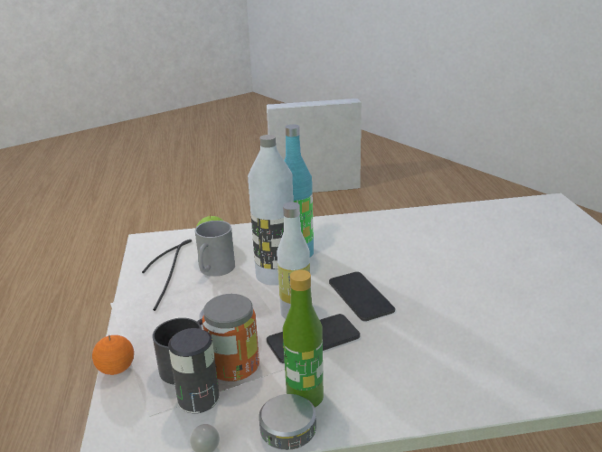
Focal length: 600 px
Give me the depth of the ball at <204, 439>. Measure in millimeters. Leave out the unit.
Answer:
854
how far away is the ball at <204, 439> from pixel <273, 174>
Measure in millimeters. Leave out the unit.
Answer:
509
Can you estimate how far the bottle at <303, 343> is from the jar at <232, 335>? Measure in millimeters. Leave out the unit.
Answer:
134
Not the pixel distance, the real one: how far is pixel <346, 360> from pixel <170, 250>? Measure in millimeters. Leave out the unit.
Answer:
548
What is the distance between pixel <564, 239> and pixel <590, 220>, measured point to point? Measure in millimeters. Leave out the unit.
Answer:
135
